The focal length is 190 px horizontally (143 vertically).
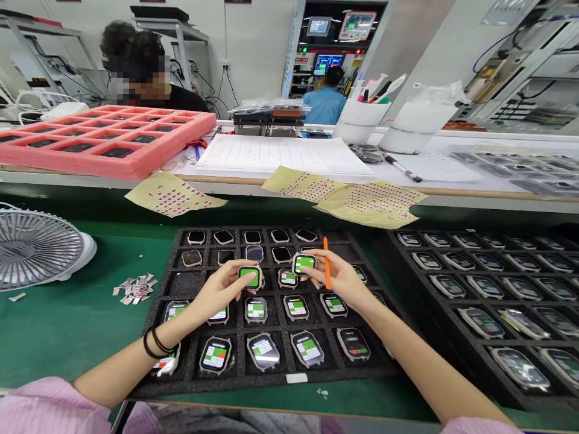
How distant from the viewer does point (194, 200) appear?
0.334 metres

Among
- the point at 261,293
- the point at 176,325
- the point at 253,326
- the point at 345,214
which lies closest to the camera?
the point at 176,325

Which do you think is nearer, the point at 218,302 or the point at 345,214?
the point at 218,302

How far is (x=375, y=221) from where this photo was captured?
42.1cm

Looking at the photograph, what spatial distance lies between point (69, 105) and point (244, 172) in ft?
2.058

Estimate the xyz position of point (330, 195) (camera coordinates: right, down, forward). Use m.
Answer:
(0.066, -0.049, 0.351)

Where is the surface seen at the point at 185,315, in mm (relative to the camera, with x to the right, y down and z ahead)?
(-137, 175, 231)

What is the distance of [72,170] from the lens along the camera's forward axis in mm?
236

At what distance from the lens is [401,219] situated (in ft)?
1.358

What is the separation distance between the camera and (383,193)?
35.9 centimetres

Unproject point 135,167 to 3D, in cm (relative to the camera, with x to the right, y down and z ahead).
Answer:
(-21.7, -9.5, 23.5)

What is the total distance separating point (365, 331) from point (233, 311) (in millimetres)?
220

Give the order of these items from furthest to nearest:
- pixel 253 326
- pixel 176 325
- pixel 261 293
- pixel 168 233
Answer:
1. pixel 168 233
2. pixel 261 293
3. pixel 253 326
4. pixel 176 325

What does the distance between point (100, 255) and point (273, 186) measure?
45.9cm

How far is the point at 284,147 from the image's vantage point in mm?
413

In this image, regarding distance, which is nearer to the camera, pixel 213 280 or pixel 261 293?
pixel 213 280

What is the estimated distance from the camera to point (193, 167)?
29.1cm

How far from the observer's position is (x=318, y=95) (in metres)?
1.937

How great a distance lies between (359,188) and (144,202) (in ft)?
1.279

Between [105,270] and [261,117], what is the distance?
56.9 centimetres

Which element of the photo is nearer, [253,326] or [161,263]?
[253,326]

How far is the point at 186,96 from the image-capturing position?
33.56 inches

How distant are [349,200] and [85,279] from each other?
564mm
